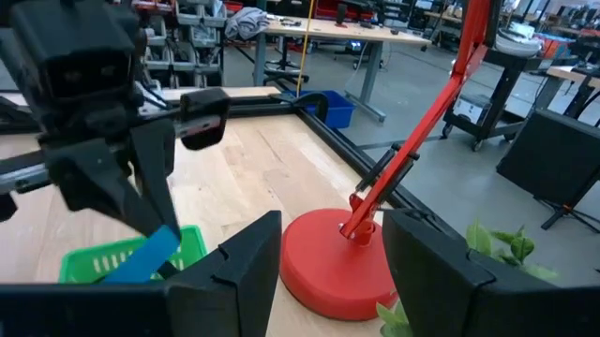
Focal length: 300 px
(1) I need to know: is point (420, 41) nearer the camera than point (247, 15) is?
Solution: no
(2) How far into the scene is point (109, 88), counting from the camera? Use a full sentence.
Solution: The range from the camera to point (109, 88) is 0.20 m.
(3) Is point (260, 314) further away from the camera than point (369, 282)?
Solution: no
(4) how far away is point (420, 41) from point (247, 15)
Use a full sentence.
Solution: Going straight from point (247, 15) to point (420, 41) covers 1.58 m.
(5) How far off is point (502, 126) from whoever took this picture? Use a full sentence.
Solution: In camera coordinates, point (502, 126) has a depth of 2.69 m.
(6) What distance separates point (447, 130) from the camera? Use a full sentence.
Solution: In camera coordinates, point (447, 130) has a depth of 2.82 m.
(7) How far apart, point to point, are point (369, 282) and point (447, 130)? Use a full sentence.
Solution: Taking depth into account, point (369, 282) and point (447, 130) are 2.86 m apart.
(8) Measure the straight-line distance from point (502, 126) to point (109, 88). Use a full sentence.
Solution: The distance from point (502, 126) to point (109, 88) is 3.17 m.
